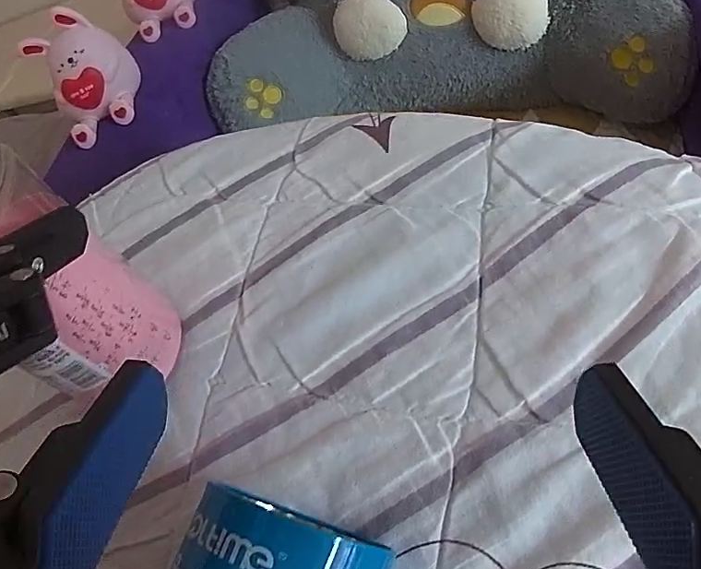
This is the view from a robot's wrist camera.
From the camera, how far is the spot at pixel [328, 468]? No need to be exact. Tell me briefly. Looks like 21 cm.
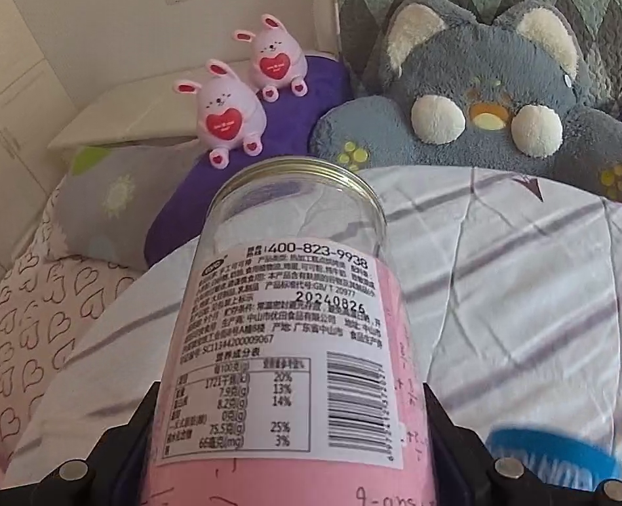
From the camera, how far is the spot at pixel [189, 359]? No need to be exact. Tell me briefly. Looks like 8 cm.
